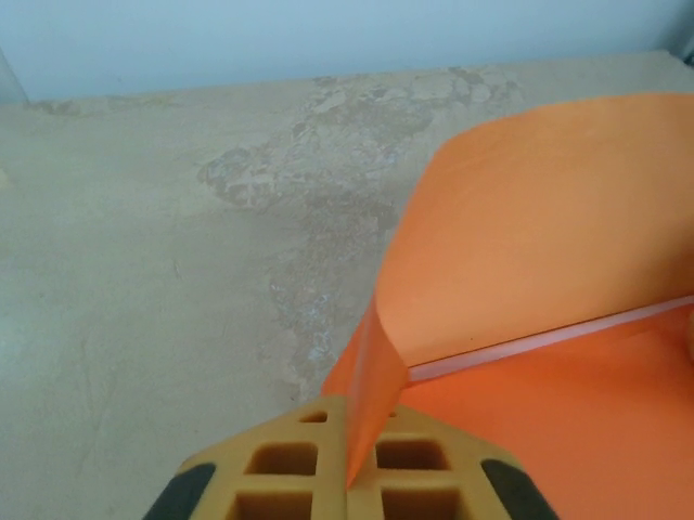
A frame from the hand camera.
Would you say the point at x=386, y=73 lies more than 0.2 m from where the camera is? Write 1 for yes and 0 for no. 1
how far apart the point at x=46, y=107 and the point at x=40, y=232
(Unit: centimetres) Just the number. 17.4
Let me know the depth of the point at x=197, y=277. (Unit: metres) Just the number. 0.303
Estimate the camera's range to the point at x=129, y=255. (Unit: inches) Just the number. 12.3
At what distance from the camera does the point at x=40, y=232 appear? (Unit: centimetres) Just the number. 31.8
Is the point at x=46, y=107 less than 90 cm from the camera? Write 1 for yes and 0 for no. 1
